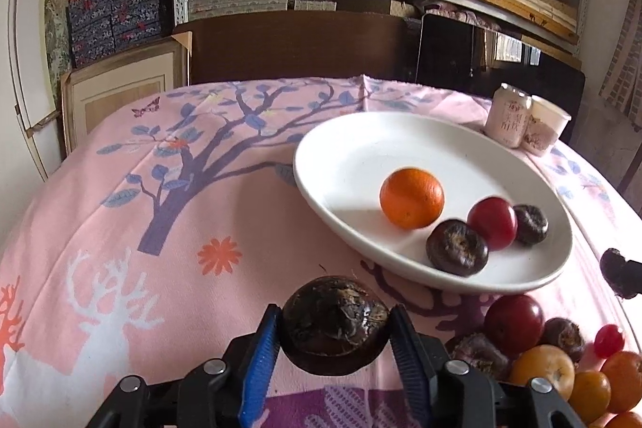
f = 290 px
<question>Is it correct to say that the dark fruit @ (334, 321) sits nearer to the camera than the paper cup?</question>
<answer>Yes</answer>
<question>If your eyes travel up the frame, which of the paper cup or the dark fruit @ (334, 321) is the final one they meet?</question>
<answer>The paper cup</answer>
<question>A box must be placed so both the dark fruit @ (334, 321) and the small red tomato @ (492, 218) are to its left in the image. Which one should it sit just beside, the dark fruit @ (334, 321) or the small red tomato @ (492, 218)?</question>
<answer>The small red tomato</answer>
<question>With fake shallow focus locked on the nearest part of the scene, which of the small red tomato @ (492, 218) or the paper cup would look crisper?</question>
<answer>The small red tomato</answer>
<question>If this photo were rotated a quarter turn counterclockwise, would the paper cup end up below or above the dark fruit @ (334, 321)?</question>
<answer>Above</answer>
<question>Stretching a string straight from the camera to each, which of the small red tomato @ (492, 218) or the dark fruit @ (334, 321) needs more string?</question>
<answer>The small red tomato</answer>
